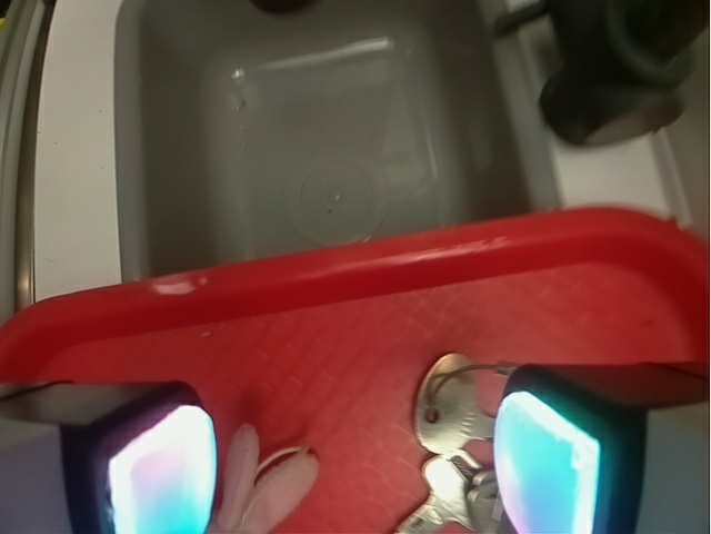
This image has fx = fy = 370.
Along the camera's viewing axis, the spot at (134,102) is 168 millimetres out.
In this image, the depth of the spot at (168,125) is roughly 186 millimetres.
Measured from the camera, the spot at (332,96) is 226 millimetres away.
The depth at the spot at (676,356) is 125 millimetres.
